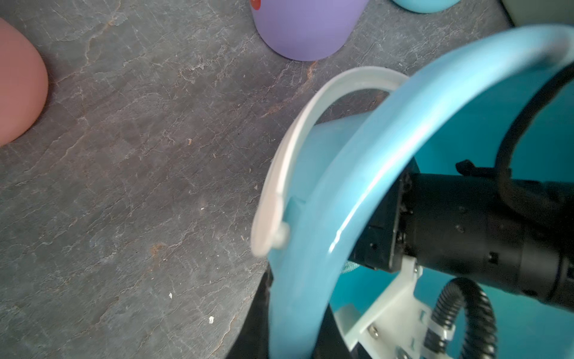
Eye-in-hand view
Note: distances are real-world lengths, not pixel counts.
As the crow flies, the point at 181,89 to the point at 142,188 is 5.6 inches.
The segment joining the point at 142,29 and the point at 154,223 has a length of 10.6 inches.
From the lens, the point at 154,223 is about 10.5 inches away.
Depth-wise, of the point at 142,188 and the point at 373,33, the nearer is the point at 142,188.
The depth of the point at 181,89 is 11.5 inches.
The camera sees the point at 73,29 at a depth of 11.6 inches.
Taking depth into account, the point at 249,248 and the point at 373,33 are 14.5 inches apart.
